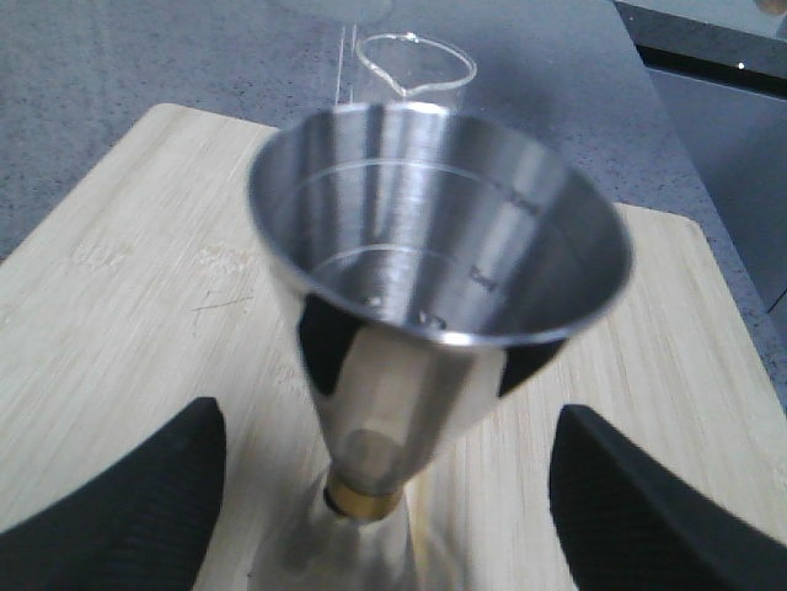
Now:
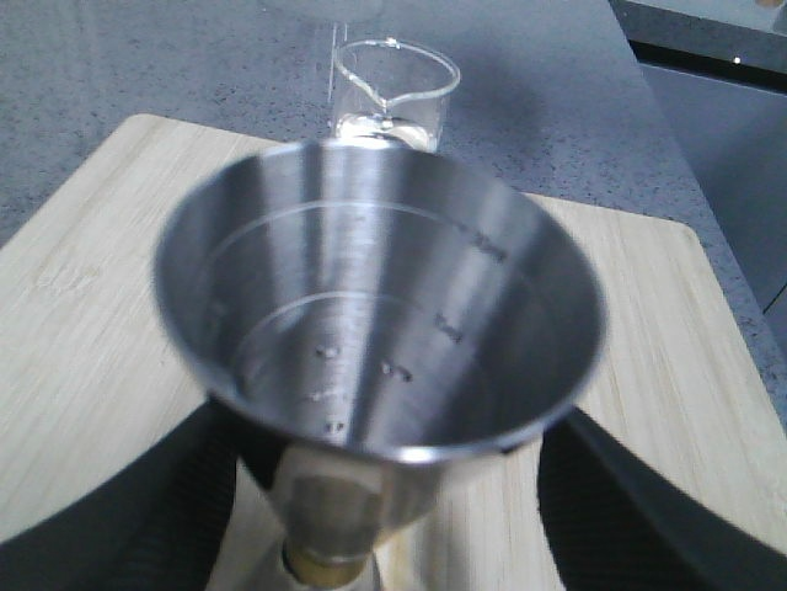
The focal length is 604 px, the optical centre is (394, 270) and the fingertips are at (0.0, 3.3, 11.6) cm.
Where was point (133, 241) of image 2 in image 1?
[162, 222]
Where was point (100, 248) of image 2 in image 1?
[131, 227]
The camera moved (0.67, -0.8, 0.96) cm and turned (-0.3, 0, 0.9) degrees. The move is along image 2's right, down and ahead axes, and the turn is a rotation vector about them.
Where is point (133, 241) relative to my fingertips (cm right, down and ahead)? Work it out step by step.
Same point in image 1: (162, 222)
Lens distortion: small
With the camera's turn undone = (162, 222) rotated by (0.3, 0, -0.9) degrees = (161, 222)
Shift in x = 161 - 133 = 28 px
Pixels from centre = 161 - 394 = -233 px
Depth = (focal length * move right - pixels from centre * move ahead) / shift = (604 * 0.67 - (-233) * 0.96) / 28 = (404.68 - (-223.68)) / 28 = 628.36 / 28 = 22.4 cm
Right of the camera = (x - centre x) * depth / focal length = (133 - 394) * 22.4 / 604 = -9.7 cm
Down from the camera = (y - centre y) * depth / focal length = (241 - 270) * 22.4 / 604 = -1.1 cm
Offset = (right, down, depth) - fingertips = (-9.7, -1.1, 22.4) - (0.0, 3.3, 11.6) = (-9.7, -4.4, 10.8) cm
Between the fingers? no
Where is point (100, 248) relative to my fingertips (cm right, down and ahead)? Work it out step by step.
Same point in image 1: (131, 227)
Lens distortion: small
With the camera's turn undone = (131, 227) rotated by (0.3, 0, -0.9) degrees = (130, 228)
Shift in x = 130 - 100 = 30 px
Pixels from centre = 130 - 394 = -264 px
Depth = (focal length * move right - pixels from centre * move ahead) / shift = (604 * 0.67 - (-264) * 0.96) / 30 = (404.68 - (-253.44)) / 30 = 658.12 / 30 = 21.9 cm
Right of the camera: about -10.5 cm
Down from the camera: about -0.8 cm
Offset = (right, down, depth) - fingertips = (-10.5, -0.8, 21.9) - (0.0, 3.3, 11.6) = (-10.5, -4.1, 10.3) cm
Between the fingers? no
